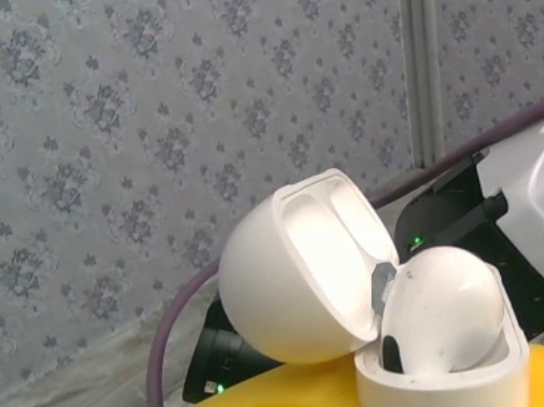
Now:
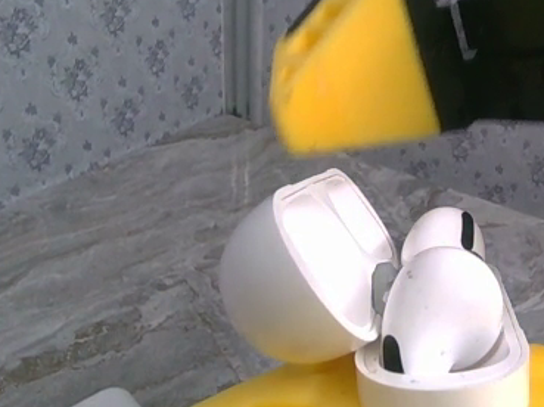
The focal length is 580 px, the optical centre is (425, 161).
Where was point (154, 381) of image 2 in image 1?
hidden
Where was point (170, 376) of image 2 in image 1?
hidden
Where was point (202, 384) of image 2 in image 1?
hidden
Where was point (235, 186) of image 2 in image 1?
hidden
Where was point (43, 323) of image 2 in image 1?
hidden
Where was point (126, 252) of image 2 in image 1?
hidden
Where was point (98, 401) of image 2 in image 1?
hidden
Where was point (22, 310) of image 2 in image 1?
hidden
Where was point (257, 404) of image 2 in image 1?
on the gripper
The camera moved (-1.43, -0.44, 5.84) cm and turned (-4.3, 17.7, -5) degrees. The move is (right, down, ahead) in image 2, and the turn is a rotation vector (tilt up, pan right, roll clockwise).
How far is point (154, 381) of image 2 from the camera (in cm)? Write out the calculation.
In image 1: hidden, so can't triangulate
Depth ~ 42.3 cm
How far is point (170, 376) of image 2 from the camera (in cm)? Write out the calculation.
In image 1: hidden, so can't triangulate
Depth ~ 42.8 cm
